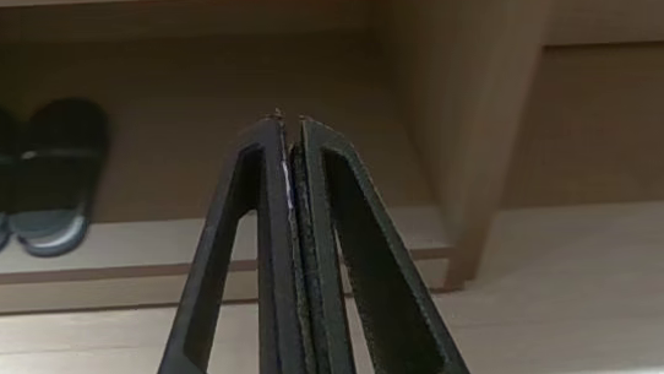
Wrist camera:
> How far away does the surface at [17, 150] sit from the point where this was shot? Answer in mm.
975 mm.
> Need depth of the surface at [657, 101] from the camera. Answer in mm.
Its depth is about 1322 mm.
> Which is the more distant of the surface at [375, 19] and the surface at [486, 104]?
Farther: the surface at [375, 19]
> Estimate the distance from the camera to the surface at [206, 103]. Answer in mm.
Roughly 1127 mm.
